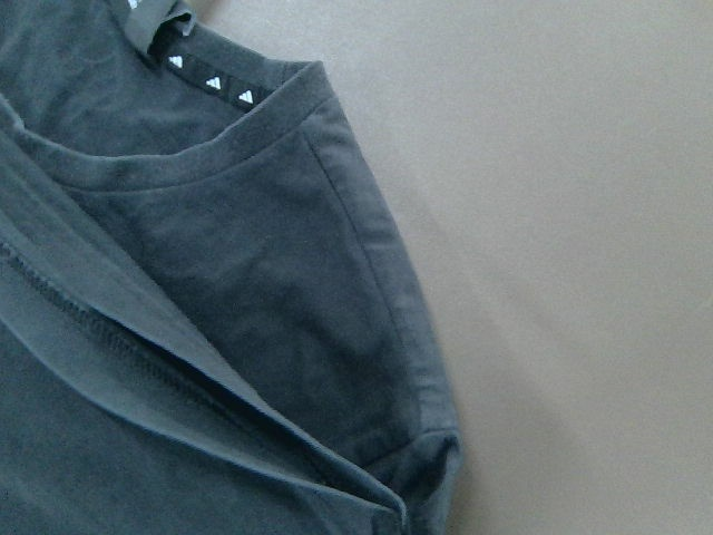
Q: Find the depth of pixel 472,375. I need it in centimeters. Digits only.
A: 19
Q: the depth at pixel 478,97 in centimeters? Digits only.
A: 21
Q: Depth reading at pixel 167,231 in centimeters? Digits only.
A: 22
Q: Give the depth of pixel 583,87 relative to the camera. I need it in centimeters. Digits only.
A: 20
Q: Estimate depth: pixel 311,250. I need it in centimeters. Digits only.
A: 21
